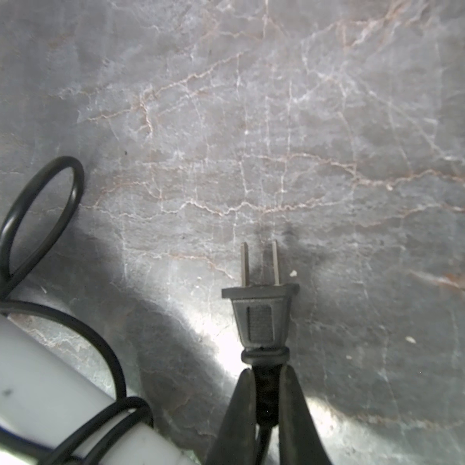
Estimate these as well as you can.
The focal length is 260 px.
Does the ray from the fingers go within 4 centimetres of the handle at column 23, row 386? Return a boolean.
False
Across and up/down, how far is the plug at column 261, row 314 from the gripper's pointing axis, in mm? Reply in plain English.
The in-plane displacement from the gripper axis to the plug at column 261, row 314 amounts to 3 millimetres to the left and 23 millimetres up.
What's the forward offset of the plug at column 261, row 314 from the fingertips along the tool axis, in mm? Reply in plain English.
The approach depth from the fingertips to the plug at column 261, row 314 is about 7 millimetres.
